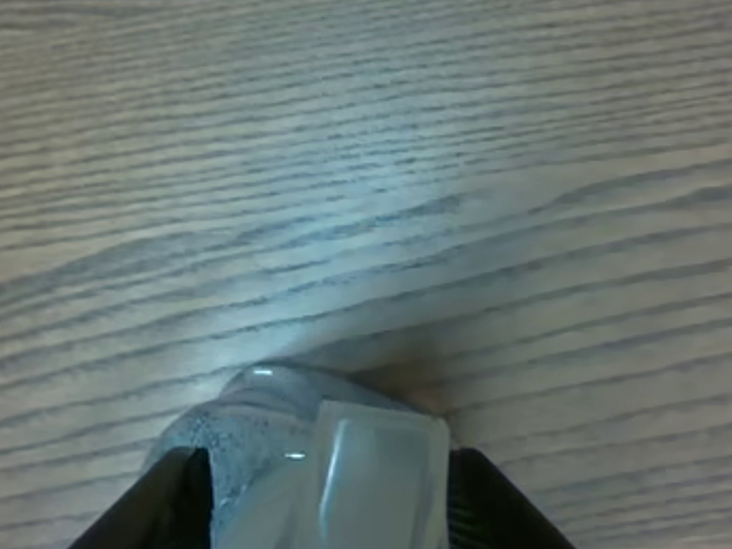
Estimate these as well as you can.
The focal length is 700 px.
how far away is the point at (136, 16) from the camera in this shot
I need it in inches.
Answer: The depth is 9.2 in.
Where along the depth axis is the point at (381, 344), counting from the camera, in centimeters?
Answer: Depth: 23.1 cm.
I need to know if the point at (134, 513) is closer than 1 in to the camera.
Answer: no
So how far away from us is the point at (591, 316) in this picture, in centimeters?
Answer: It's roughly 23.1 cm from the lens.
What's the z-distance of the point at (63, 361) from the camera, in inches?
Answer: It's about 9.1 in away.
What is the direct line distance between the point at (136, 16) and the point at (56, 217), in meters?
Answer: About 0.076 m, straight-line.
